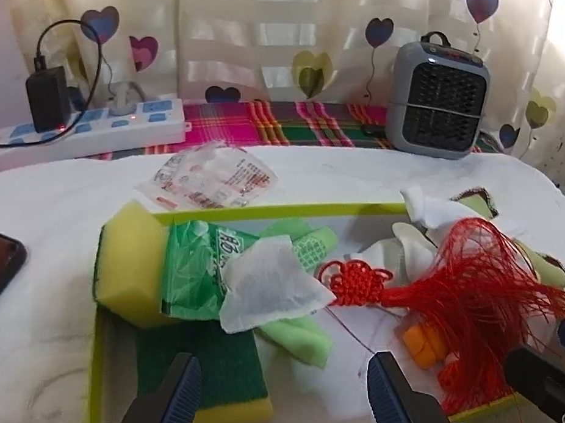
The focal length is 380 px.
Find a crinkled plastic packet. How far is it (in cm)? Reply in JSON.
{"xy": [210, 181], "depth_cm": 29.1}
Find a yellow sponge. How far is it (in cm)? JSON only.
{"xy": [127, 264], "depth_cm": 16.7}
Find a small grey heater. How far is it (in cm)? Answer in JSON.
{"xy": [438, 102], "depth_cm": 36.3}
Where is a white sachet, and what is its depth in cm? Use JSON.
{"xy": [271, 286], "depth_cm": 17.6}
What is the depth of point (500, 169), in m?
0.402
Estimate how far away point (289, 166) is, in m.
0.348
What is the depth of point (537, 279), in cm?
17.3
